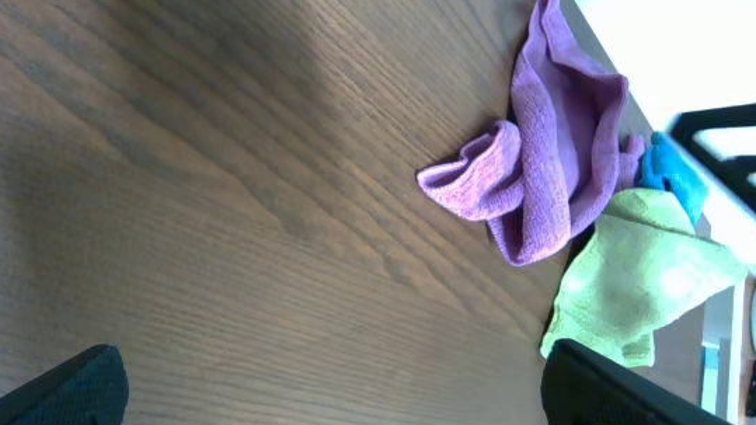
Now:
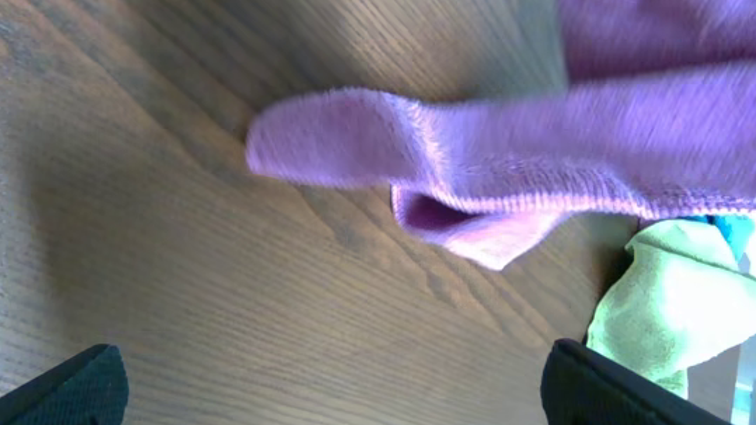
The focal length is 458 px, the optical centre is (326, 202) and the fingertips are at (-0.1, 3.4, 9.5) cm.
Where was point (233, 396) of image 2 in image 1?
[183, 396]
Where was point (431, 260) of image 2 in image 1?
[387, 243]
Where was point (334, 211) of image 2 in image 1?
[280, 199]
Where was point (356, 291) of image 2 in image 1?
[309, 279]
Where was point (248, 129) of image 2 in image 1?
[181, 120]
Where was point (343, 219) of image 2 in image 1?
[290, 207]
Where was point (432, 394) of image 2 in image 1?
[397, 378]
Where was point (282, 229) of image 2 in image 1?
[225, 221]
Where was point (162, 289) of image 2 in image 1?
[95, 291]
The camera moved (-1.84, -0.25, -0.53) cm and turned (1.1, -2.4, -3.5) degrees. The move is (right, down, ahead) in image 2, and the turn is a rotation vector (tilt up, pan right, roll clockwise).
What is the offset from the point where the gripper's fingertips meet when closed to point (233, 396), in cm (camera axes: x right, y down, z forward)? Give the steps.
Same point in image 1: (183, 396)
Lens distortion: small
Without the rotation = (183, 396) rotated by (-1.1, 2.4, 3.5) degrees = (191, 395)
Parallax in x = 191 - 233 = -42 px
Pixels from centre = 191 - 326 = -135 px
Depth = (focal length * move right - pixels from centre * move ahead) / parallax = (458 * (-1.84) - (-135) * (-0.53)) / (-42) = (-842.72 - 71.55) / (-42) = -914.27 / (-42) = 21.8 cm
Right of the camera = (x - centre x) * depth / focal length = (233 - 326) * 21.8 / 458 = -4.4 cm
Down from the camera = (y - centre y) * depth / focal length = (396 - 202) * 21.8 / 458 = 9.2 cm
From the fingertips = (right, down, depth) - fingertips = (-4.4, 9.2, 21.8) - (-0.1, 3.4, 9.5) = (-4.3, 5.8, 12.3) cm
Between the fingers? no
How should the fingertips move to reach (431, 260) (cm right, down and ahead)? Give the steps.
Same point in image 1: (387, 243)
Lens distortion: small
Without the rotation = (387, 243) rotated by (-1.1, 2.4, 3.5) degrees = (404, 256)
Parallax in x = 404 - 431 = -27 px
Pixels from centre = 404 - 326 = 78 px
Depth = (focal length * move right - pixels from centre * move ahead) / parallax = (458 * (-1.84) - 78 * (-0.53)) / (-27) = (-842.72 - (-41.34)) / (-27) = -801.38 / (-27) = 29.7 cm
Right of the camera = (x - centre x) * depth / focal length = (431 - 326) * 29.7 / 458 = 6.8 cm
Down from the camera = (y - centre y) * depth / focal length = (260 - 202) * 29.7 / 458 = 3.8 cm
From the fingertips = (right, down, depth) - fingertips = (6.8, 3.8, 29.7) - (-0.1, 3.4, 9.5) = (6.9, 0.4, 20.2) cm
Between the fingers? no
